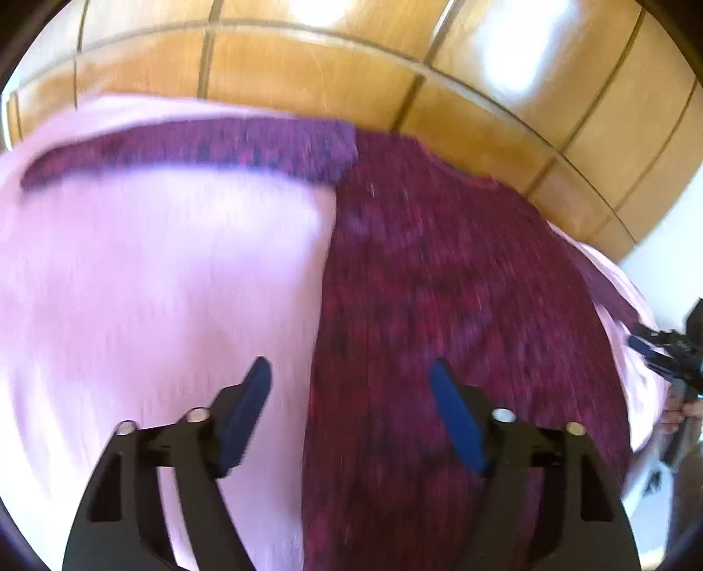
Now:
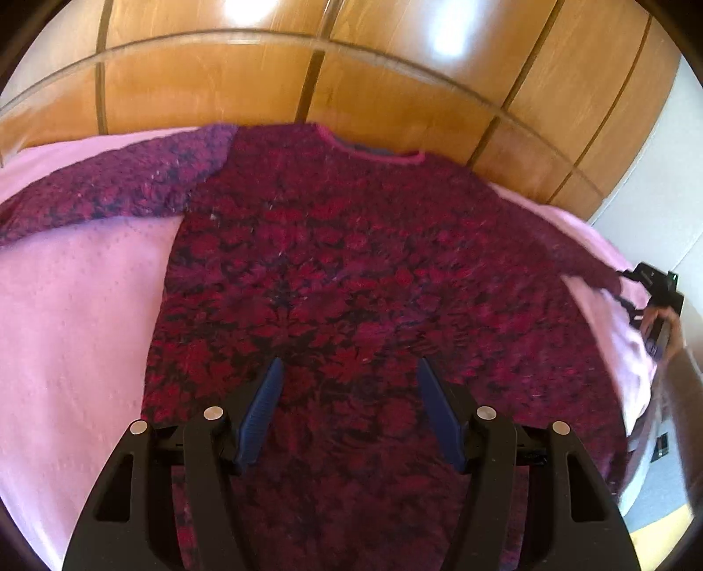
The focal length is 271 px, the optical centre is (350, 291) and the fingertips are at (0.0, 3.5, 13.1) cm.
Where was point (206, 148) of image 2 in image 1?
[338, 139]
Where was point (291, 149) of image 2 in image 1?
[404, 157]
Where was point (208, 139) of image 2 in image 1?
[337, 132]
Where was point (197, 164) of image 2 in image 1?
[337, 150]
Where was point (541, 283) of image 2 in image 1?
[578, 305]
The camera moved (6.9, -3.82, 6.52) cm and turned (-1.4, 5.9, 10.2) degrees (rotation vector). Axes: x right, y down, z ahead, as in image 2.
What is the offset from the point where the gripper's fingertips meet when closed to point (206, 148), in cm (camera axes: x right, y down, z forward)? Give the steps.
Match in image 1: (338, 139)
Lens distortion: too large to triangulate
Estimated depth ≈ 20.8 cm
Right of the camera ≈ -14.0 cm
Down from the camera ≈ -13.9 cm
From the fingertips = (right, down, depth) - fingertips = (-14.0, -13.9, 20.8) - (0.0, 3.5, 13.1) = (-14.0, -17.4, 7.7) cm
Is that point where the fingertips would close? no
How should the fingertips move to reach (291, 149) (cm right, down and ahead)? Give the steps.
Match in image 1: (404, 157)
Lens distortion: too large to triangulate
Estimated depth ≈ 25.1 cm
Right of the camera ≈ -6.2 cm
Down from the camera ≈ -14.9 cm
From the fingertips = (right, down, depth) - fingertips = (-6.2, -14.9, 25.1) - (0.0, 3.5, 13.1) = (-6.2, -18.4, 12.0) cm
Is that point where the fingertips would close? no
